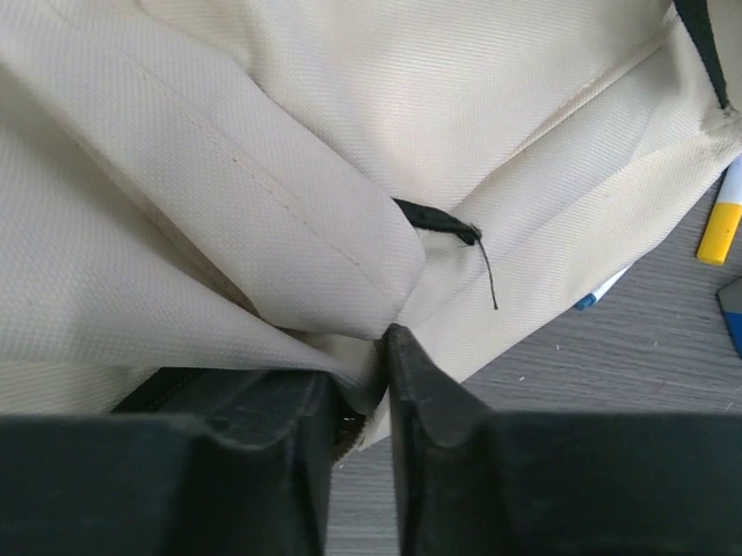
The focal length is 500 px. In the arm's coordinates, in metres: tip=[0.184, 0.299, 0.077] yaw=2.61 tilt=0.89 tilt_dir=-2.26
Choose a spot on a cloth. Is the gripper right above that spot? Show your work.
Cloth: at (153, 155)
Spot straight below the gripper: (334, 317)
Error right in the image ≈ -0.050 m
Error up in the image ≈ 0.042 m
Image right, in the arm's axes = (cos(yaw), sin(yaw)) = (cos(2.61), sin(2.61)) = (-0.862, 0.507)
Image up, in the arm's axes = (-sin(yaw), cos(yaw)) = (-0.507, -0.862)
Move = error right * image right + error up * image up = -0.050 * (-0.862, 0.507) + 0.042 * (-0.507, -0.862) = (0.022, -0.062) m
New position = tip + move = (0.184, 0.299) + (0.022, -0.062) = (0.206, 0.237) m
Length of the move = sqrt(0.022^2 + (-0.062)^2) = 0.066 m
Lined up (within 0.02 m)? 0.066 >= 0.02, so no
